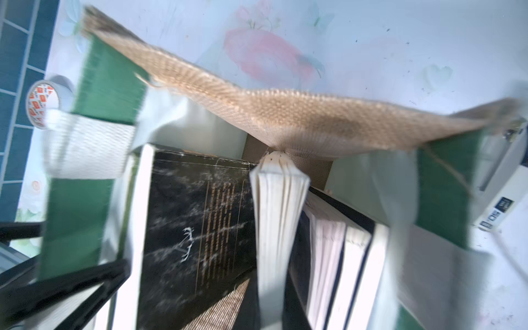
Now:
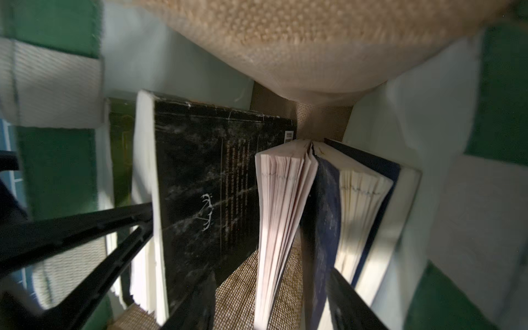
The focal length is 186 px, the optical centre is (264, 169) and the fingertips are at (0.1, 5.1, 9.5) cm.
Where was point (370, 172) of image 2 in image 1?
[349, 222]
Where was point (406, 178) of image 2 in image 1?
[380, 233]
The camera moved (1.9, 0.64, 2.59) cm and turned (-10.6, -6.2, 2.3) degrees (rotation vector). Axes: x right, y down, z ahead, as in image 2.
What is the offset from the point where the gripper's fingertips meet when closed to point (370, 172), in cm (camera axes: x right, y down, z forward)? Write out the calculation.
In image 1: (349, 222)
Lens distortion: small, but non-square pixels can throw off triangulation
Estimated depth ≈ 10.6 cm
Right of the camera = (x - centre x) · depth / focal length = (370 - 264) · 10.6 / 186 = 6.0 cm
Down from the camera = (y - centre y) · depth / focal length = (172 - 169) · 10.6 / 186 = 0.2 cm
Offset = (right, down, depth) - fingertips = (6.0, 0.2, 10.6) - (0.1, 5.1, 9.5) = (5.9, -4.9, 1.1) cm
If I closed now, would that point be between the fingertips? no
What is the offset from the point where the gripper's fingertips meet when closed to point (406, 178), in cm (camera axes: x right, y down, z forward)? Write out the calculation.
In image 1: (380, 233)
Lens distortion: small, but non-square pixels can throw off triangulation
Estimated depth ≈ 9.3 cm
Right of the camera = (x - centre x) · depth / focal length = (406 - 264) · 9.3 / 186 = 7.1 cm
Down from the camera = (y - centre y) · depth / focal length = (178 - 169) · 9.3 / 186 = 0.5 cm
Offset = (right, down, depth) - fingertips = (7.1, 0.5, 9.3) - (0.1, 5.1, 9.5) = (7.0, -4.6, -0.2) cm
If I closed now, would that point be between the fingertips? no
